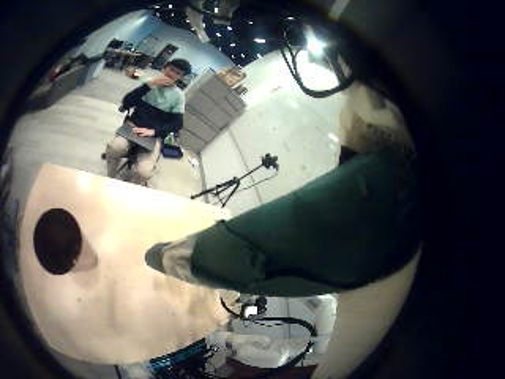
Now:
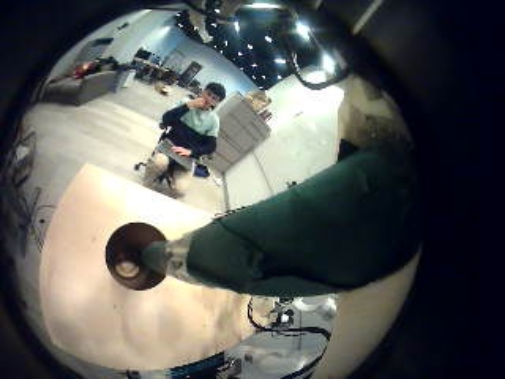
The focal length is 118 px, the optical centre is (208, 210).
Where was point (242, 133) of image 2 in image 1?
[216, 110]
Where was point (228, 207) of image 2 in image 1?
[204, 188]
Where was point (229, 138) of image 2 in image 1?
[203, 116]
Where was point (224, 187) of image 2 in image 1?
[200, 167]
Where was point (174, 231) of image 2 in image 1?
[128, 217]
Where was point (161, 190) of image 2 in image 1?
[129, 178]
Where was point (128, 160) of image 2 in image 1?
[95, 150]
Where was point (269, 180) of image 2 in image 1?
[244, 155]
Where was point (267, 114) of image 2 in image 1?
[242, 89]
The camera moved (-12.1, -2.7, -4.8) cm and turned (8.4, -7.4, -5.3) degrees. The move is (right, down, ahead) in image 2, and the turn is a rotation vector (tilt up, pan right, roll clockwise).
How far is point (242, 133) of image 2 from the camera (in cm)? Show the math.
Same point in image 1: (216, 110)
Lens distortion: too large to triangulate
Depth by eye ≈ 176.3 cm
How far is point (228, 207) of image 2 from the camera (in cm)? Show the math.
Same point in image 1: (204, 188)
Lens distortion: small
Without the rotation = (204, 188) rotated by (-8.4, 7.4, 5.3) degrees = (220, 206)
Shift in x = 220 − 228 = -8 px, too small to triangulate
Depth by eye ≈ 206.9 cm
